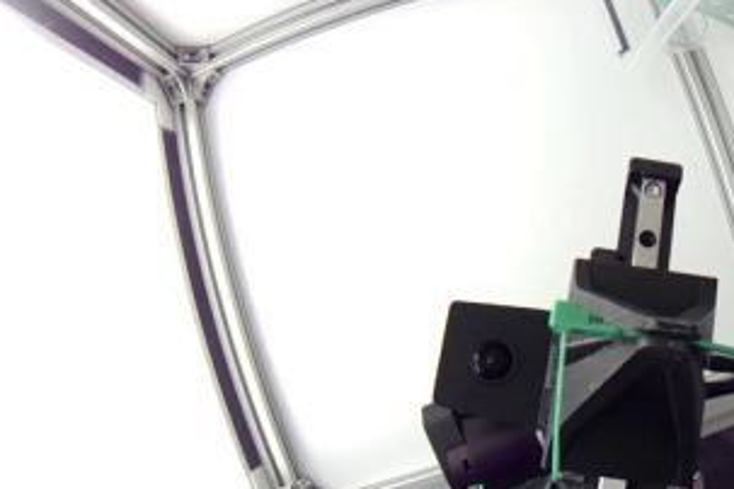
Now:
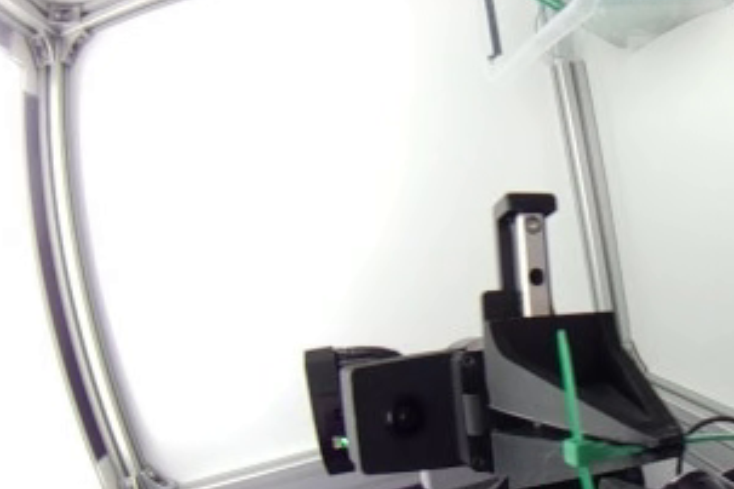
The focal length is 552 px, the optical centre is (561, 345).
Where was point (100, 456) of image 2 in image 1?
[254, 466]
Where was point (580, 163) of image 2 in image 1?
[716, 146]
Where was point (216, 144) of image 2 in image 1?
[362, 161]
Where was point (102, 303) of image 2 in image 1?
[255, 319]
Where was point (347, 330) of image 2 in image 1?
hidden
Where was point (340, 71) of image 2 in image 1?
[475, 85]
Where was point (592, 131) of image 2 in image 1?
[724, 120]
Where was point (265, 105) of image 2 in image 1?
[406, 122]
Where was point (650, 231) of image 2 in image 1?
out of view
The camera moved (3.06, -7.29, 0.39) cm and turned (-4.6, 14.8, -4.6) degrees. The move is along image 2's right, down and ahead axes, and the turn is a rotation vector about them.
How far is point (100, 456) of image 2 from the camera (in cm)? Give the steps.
Same point in image 1: (254, 466)
Lens distortion: too large to triangulate
Estimated depth: about 54.5 cm
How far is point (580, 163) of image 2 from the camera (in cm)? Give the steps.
Same point in image 1: (716, 146)
Lens distortion: too large to triangulate
Estimated depth: about 75.3 cm
